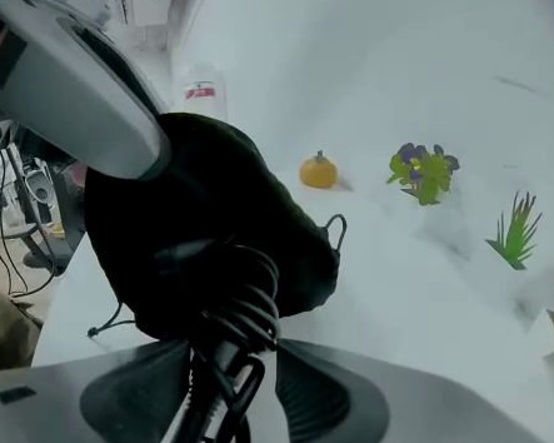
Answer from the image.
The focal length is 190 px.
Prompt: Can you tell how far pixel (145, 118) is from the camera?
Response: 0.067 m.

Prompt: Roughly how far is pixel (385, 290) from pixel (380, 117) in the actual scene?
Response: 0.391 m.

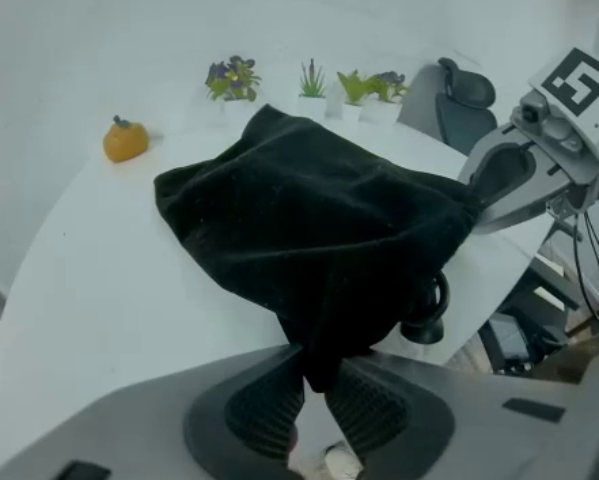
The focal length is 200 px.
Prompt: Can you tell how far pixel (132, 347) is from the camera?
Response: 0.117 m.

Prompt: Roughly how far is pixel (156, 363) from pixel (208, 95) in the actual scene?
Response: 0.489 m.

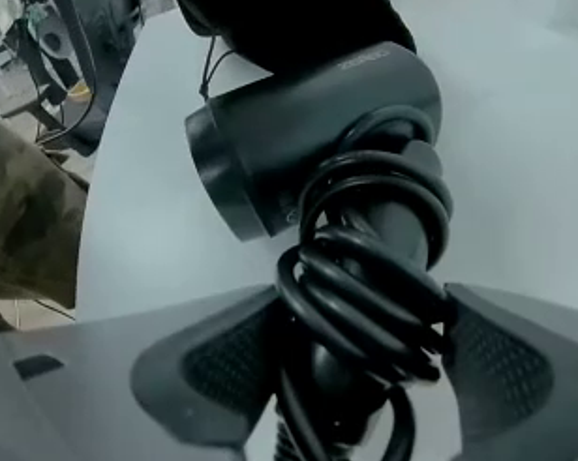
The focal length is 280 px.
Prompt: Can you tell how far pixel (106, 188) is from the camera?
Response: 0.230 m.

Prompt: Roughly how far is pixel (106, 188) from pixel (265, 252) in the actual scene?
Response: 0.157 m.

